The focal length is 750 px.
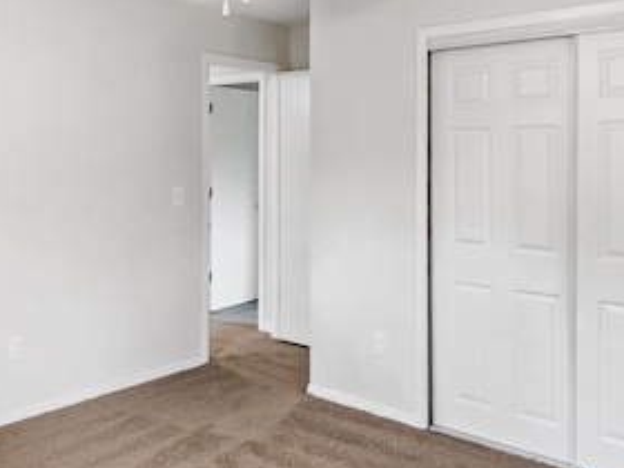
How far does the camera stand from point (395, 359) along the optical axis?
12.7 ft

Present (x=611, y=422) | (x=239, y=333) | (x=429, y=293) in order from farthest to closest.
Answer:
(x=239, y=333)
(x=429, y=293)
(x=611, y=422)

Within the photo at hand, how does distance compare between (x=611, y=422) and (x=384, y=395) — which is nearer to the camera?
(x=611, y=422)

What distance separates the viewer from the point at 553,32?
329 centimetres

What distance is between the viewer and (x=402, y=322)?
151 inches

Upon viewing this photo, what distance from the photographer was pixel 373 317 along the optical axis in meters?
3.96

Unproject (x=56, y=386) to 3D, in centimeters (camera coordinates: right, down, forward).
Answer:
(-138, 83, 396)

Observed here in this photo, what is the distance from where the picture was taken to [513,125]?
3.49 meters

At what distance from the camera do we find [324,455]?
3395 mm

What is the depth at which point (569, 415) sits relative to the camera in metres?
3.35

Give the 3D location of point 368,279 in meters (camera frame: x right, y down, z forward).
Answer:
(0.29, 0.25, 3.97)

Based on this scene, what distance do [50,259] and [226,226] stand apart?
9.21ft

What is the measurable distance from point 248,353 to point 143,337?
3.10ft

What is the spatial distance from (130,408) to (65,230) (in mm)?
1014

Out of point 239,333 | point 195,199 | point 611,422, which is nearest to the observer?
point 611,422

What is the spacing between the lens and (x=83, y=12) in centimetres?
399

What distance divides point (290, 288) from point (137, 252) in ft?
4.61

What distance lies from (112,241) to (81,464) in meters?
1.39

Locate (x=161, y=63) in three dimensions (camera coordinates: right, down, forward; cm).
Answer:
(-89, -99, 443)

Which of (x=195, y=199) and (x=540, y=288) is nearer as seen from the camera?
(x=540, y=288)

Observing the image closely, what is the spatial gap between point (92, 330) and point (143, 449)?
3.16 feet

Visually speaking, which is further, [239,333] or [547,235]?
[239,333]

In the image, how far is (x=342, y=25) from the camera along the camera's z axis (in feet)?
13.1
